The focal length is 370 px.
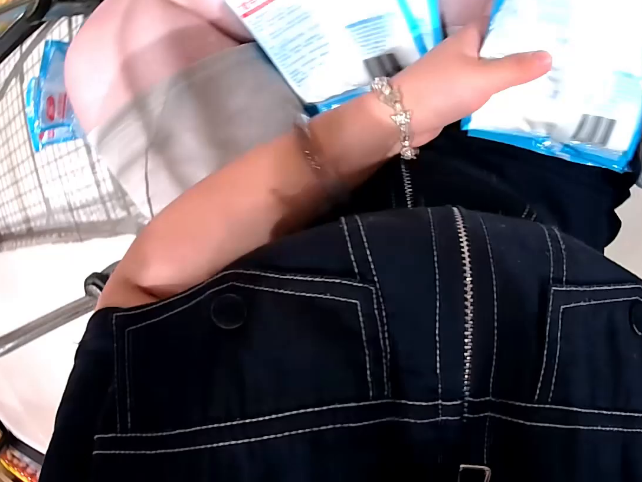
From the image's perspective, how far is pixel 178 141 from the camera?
27.5 centimetres

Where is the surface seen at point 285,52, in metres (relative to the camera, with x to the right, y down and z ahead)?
(-0.035, -0.159, 0.281)

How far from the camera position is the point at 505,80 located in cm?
17.7

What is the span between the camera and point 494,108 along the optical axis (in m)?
0.211

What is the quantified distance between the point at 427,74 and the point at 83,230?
69.8 centimetres

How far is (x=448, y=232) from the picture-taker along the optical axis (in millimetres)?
134

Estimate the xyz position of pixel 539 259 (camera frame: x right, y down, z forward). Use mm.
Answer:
(85, 7, 124)

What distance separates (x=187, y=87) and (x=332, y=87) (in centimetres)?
13.0

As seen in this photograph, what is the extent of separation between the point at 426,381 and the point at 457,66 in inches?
6.65

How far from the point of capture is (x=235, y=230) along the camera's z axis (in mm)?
212

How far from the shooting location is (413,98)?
0.618 feet

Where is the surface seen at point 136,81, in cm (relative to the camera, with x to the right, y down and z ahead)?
(-15.2, -12.5, 24.4)

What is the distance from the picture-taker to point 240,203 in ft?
0.680

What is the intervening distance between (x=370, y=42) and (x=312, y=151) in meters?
0.133

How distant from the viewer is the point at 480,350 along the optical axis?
0.114m

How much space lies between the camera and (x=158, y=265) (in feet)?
0.702

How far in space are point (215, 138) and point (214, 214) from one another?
0.108m
